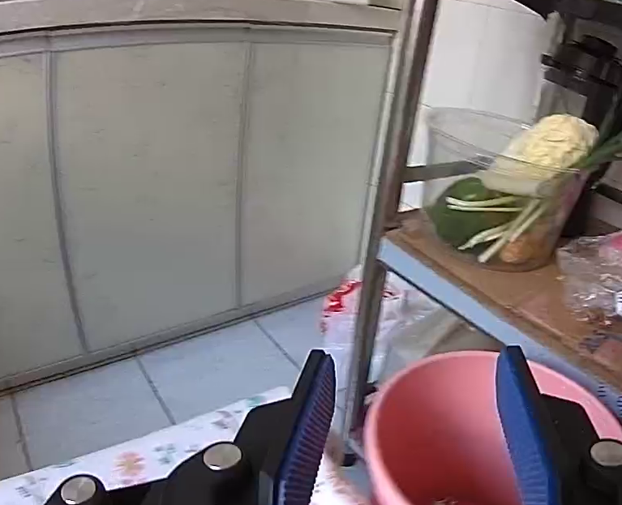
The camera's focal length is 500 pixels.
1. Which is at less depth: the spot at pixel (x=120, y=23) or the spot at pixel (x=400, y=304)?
The spot at pixel (x=120, y=23).
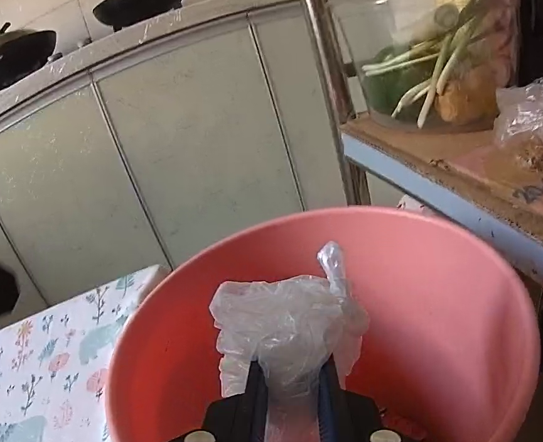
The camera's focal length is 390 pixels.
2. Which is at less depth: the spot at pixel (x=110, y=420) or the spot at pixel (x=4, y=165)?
The spot at pixel (x=110, y=420).
